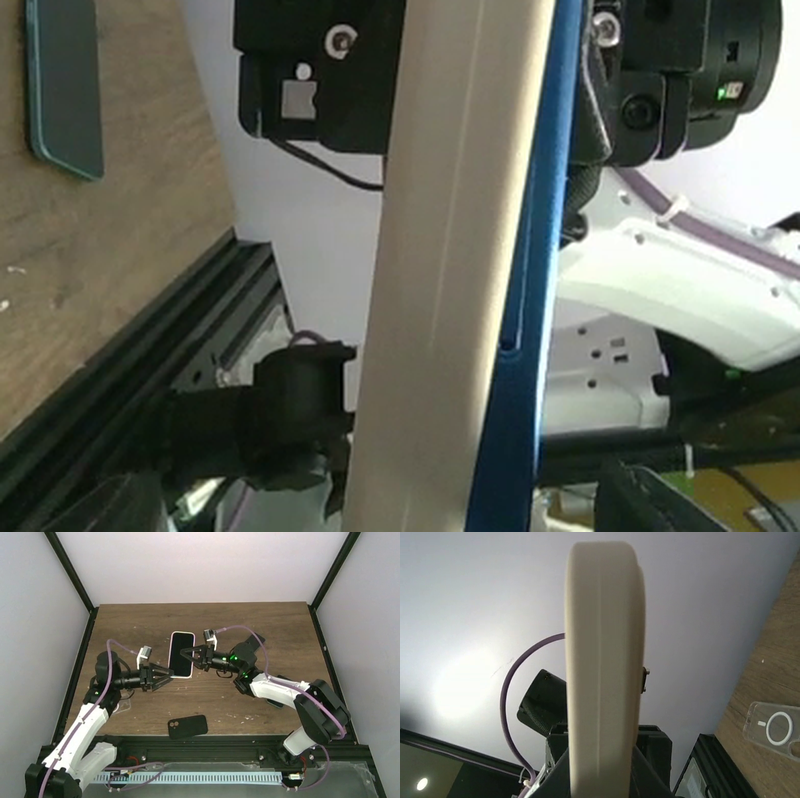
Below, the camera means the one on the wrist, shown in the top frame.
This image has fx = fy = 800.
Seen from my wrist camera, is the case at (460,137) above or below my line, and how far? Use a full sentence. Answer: In end-effector coordinates, the vertical delta from the gripper's pointing axis to the case at (460,137) is 44 millimeters up.
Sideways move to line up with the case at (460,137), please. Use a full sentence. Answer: Relative to the jaws, the side-to-side position of the case at (460,137) is 8 millimeters right.
